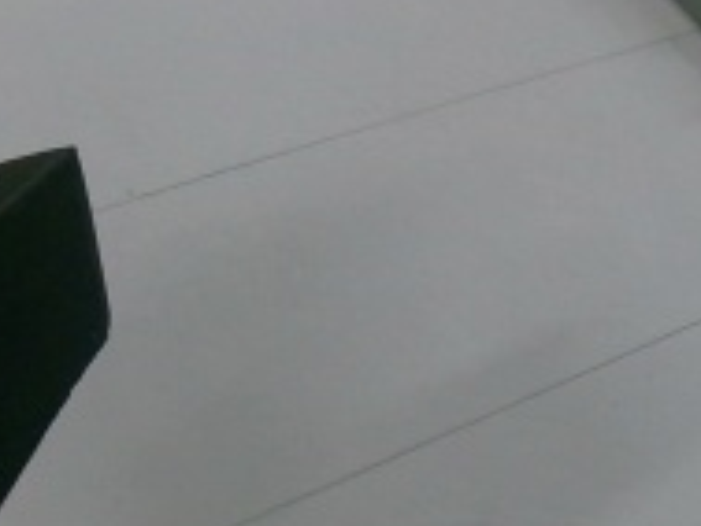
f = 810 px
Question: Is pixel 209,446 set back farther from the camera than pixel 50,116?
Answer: nope

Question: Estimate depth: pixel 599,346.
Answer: approximately 0.194 m

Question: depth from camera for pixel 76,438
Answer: approximately 0.184 m

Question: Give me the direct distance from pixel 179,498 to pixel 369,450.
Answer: approximately 0.041 m

